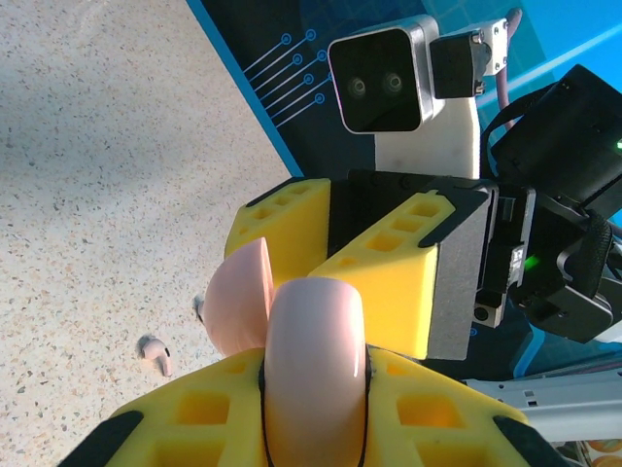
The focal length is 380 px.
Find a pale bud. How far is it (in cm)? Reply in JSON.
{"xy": [154, 353], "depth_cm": 29.3}
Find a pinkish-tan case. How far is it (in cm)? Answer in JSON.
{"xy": [316, 351], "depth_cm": 6.9}
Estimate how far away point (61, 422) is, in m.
0.230
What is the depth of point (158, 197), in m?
0.373
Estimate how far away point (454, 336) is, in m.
0.126
